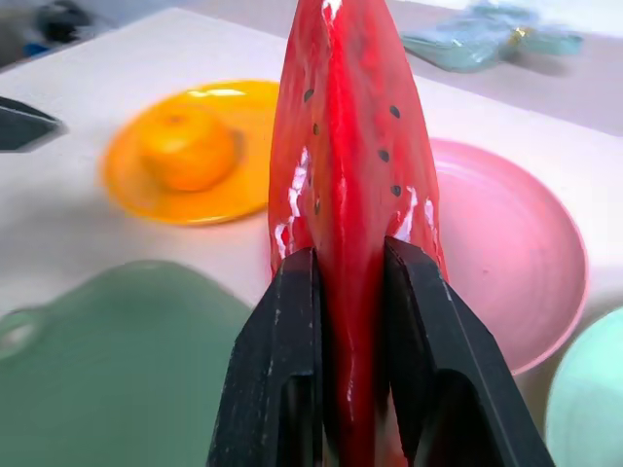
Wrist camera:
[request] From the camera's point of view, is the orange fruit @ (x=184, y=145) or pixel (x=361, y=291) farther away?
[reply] orange fruit @ (x=184, y=145)
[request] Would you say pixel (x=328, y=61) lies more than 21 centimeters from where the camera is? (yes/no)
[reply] no
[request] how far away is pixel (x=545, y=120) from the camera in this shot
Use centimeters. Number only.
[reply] 34.5
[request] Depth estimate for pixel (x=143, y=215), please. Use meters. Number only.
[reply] 0.289
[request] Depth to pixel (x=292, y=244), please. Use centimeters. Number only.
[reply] 11.3
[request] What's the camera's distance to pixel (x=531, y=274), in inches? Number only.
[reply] 9.1
